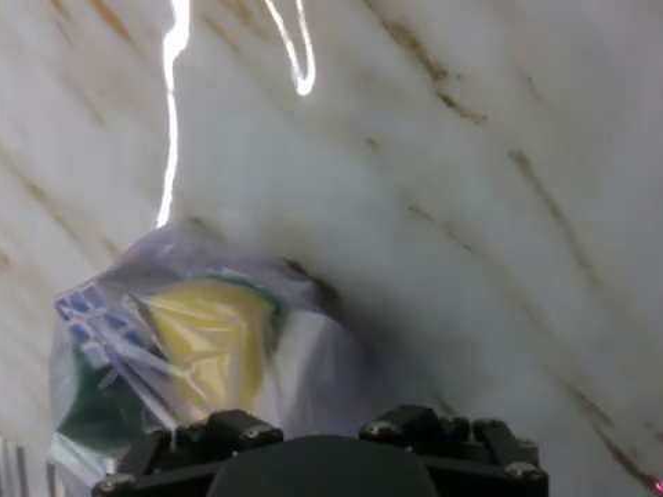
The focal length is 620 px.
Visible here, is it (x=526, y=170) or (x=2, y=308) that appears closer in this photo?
(x=526, y=170)

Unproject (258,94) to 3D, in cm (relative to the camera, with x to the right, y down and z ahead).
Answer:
(-4.1, -8.8, 35.4)

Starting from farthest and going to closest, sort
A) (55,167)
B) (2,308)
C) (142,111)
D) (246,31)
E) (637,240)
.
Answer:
(2,308) → (55,167) → (142,111) → (246,31) → (637,240)

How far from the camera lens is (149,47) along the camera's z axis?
1.217 ft

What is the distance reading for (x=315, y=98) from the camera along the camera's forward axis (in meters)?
0.341

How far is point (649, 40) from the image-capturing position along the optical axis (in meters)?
0.267

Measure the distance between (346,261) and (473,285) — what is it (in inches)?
3.02

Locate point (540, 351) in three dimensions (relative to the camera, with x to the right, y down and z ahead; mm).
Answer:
(117, 57, 349)

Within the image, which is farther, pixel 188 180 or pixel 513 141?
pixel 188 180

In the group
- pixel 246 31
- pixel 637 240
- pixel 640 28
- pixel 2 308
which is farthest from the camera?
pixel 2 308

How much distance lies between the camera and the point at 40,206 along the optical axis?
1.537ft

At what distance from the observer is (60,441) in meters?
0.381

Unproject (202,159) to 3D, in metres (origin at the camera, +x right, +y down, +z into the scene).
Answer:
(-0.081, -0.056, 0.389)

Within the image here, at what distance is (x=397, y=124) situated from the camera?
0.328m

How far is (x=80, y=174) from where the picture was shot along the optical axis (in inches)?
17.24

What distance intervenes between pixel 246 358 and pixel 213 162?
125 mm

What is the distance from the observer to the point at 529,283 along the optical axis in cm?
33.5

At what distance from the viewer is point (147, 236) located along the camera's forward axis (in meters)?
0.423

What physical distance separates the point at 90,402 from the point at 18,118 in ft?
0.672

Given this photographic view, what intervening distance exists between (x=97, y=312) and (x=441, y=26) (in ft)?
0.873

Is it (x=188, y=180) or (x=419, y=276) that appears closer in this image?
(x=419, y=276)

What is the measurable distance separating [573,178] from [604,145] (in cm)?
2.1

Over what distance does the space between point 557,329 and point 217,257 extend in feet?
0.674
